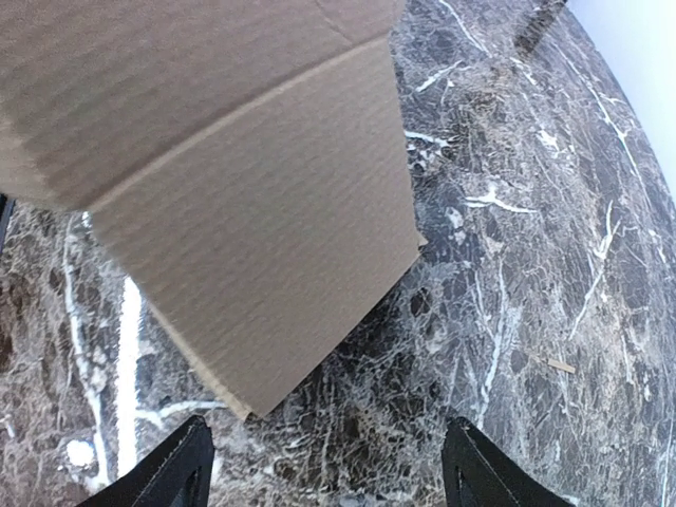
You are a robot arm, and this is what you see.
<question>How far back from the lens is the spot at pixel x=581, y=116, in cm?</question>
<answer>Maybe 32.9 centimeters.</answer>
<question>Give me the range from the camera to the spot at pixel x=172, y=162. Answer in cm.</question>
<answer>Somewhere near 6.3 centimeters.</answer>
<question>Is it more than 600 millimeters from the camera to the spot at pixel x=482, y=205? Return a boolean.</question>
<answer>False</answer>
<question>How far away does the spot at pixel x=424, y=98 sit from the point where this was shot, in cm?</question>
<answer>Close to 28.5 centimeters.</answer>
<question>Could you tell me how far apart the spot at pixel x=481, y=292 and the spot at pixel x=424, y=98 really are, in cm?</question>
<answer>Just about 17.0 centimeters.</answer>
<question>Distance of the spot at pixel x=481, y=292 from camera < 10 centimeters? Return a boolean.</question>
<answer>False</answer>
